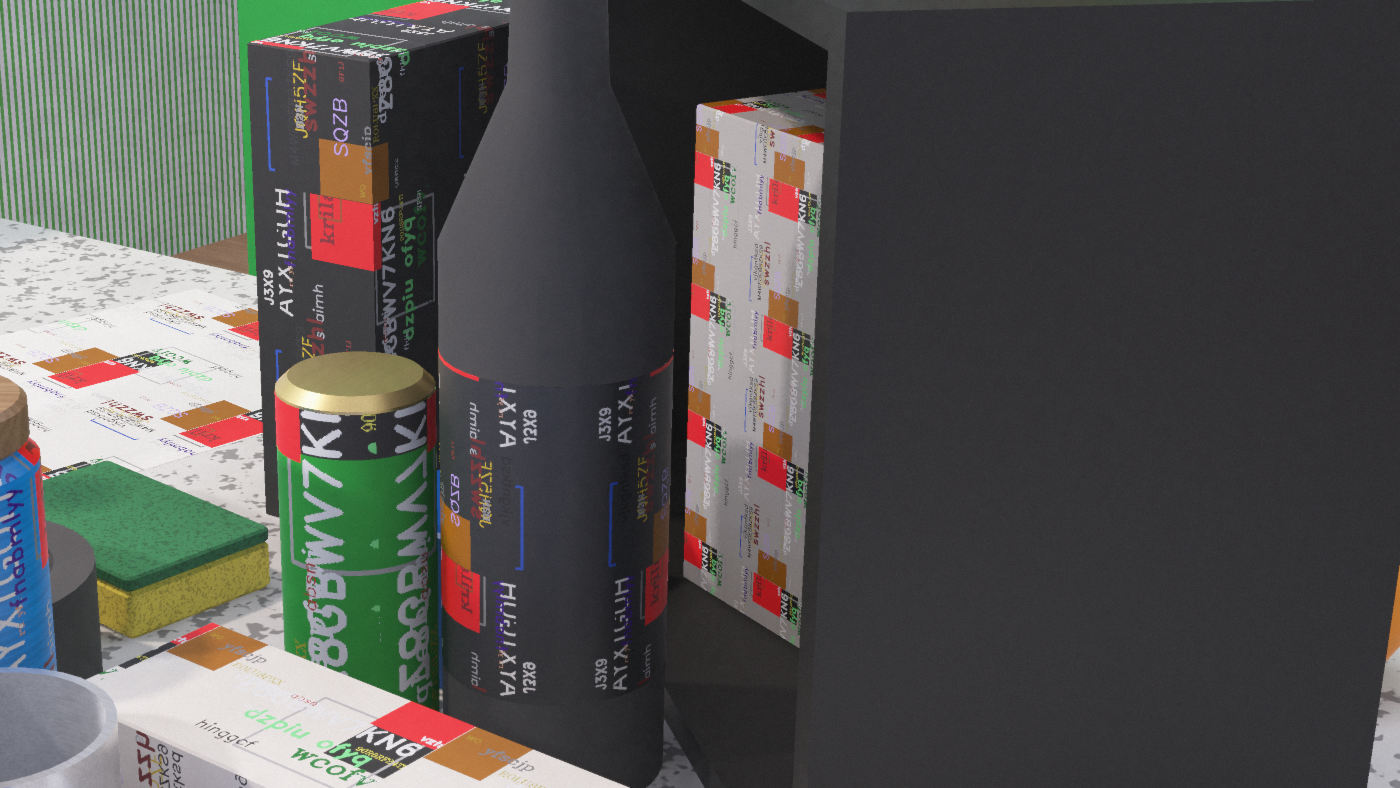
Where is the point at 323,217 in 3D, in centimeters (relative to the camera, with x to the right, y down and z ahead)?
(-15.2, -7.1, 90.8)

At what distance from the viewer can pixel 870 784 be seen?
0.66m

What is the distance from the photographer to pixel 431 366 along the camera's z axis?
0.95 m

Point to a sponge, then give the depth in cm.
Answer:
(156, 546), 87.3 cm

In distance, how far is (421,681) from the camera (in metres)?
0.77

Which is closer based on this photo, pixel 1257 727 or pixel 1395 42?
pixel 1395 42

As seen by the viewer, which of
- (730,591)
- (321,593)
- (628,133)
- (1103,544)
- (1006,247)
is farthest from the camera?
(730,591)

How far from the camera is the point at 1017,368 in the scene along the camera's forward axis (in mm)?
626

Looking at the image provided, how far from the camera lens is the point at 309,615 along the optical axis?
2.467 ft

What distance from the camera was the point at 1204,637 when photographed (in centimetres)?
67.6

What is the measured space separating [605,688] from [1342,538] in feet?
0.78

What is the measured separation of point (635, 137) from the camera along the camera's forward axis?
98.1 centimetres

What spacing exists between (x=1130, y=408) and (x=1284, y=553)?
0.249ft

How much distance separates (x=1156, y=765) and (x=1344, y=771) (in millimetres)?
68

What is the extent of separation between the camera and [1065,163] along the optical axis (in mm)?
609

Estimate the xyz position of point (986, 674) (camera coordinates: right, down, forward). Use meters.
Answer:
(0.084, 0.082, 0.657)

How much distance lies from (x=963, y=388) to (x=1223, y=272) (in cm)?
8.3

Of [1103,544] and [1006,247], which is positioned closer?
[1006,247]
